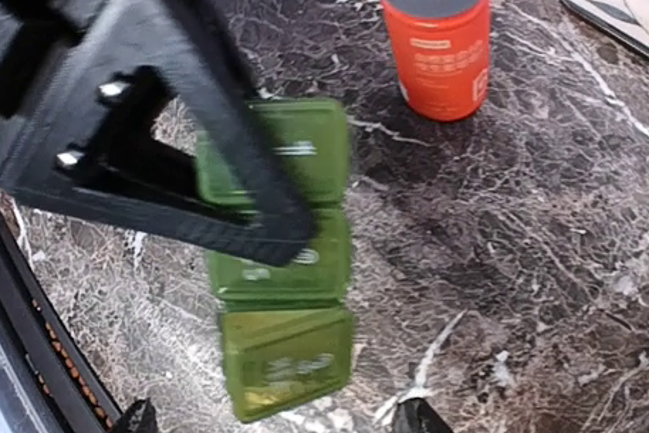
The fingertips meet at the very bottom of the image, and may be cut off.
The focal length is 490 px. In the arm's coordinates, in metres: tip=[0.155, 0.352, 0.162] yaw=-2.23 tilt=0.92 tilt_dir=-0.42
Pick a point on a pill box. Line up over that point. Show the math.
Pill box: at (287, 358)
Going straight down, the gripper lands at: (371, 401)
Gap right in the picture: about -0.011 m
Gap up in the picture: about 0.017 m
Picture right, in the arm's axes = (cos(yaw), sin(yaw)) = (cos(-2.23), sin(-2.23)) = (-0.612, -0.790)
Picture up, in the arm's axes = (-sin(yaw), cos(yaw)) = (0.790, -0.612)
Move = gap right * picture right + gap up * picture up = -0.011 * (-0.612, -0.790) + 0.017 * (0.790, -0.612) = (0.020, -0.002) m
Goal = tip + move = (0.155, 0.352) + (0.020, -0.002) = (0.175, 0.350) m
Distance to move = sqrt(0.020^2 + (-0.002)^2) = 0.02010 m
Lined up before moving (within 0.02 m)? 0.02010 >= 0.02, so no
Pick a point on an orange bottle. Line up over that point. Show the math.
Orange bottle: at (438, 34)
Going straight down, the gripper lands at: (371, 401)
Gap right in the picture: about 0.053 m
Gap up in the picture: about 0.150 m
Picture right, in the arm's axes = (cos(yaw), sin(yaw)) = (cos(-2.23), sin(-2.23)) = (-0.612, -0.790)
Picture up, in the arm's axes = (-sin(yaw), cos(yaw)) = (0.790, -0.612)
Move = gap right * picture right + gap up * picture up = 0.053 * (-0.612, -0.790) + 0.150 * (0.790, -0.612) = (0.086, -0.134) m
Goal = tip + move = (0.155, 0.352) + (0.086, -0.134) = (0.241, 0.218) m
Distance to move = sqrt(0.086^2 + (-0.134)^2) = 0.159 m
Lined up before moving (within 0.02 m)? 0.159 >= 0.02, so no
